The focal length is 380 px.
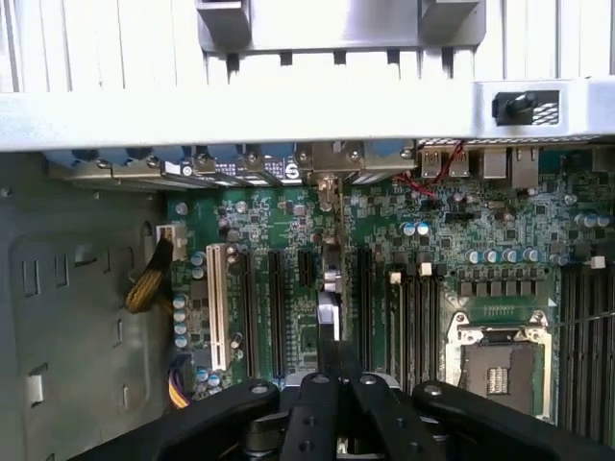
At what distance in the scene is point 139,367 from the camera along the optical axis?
0.23m

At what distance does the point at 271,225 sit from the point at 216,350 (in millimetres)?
93

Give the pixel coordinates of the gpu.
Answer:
(330, 289)

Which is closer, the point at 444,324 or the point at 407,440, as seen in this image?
the point at 407,440

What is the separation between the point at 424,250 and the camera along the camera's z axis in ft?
0.86

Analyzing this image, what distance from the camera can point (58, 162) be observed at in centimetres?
14.7

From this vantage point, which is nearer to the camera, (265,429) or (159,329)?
(265,429)

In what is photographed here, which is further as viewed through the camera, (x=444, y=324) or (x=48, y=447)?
(x=444, y=324)

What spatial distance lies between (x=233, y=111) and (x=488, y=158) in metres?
0.18

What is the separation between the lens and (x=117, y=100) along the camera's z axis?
10.8cm

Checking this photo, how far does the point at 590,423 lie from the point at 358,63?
1.011 ft

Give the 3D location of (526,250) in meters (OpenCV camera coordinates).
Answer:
(0.153, 0.011, 0.262)

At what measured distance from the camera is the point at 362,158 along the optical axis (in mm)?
151

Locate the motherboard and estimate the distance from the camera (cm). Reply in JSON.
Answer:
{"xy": [451, 239], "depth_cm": 26.2}

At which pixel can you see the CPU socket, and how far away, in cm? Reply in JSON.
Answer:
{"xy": [501, 361], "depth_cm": 26.6}

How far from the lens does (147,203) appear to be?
24.9 centimetres

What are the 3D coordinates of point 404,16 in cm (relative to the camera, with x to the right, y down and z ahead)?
(6.9, -15.6, 26.7)

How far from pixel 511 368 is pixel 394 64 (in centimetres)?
23.4

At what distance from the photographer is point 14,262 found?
0.14 meters

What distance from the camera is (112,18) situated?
0.27 metres
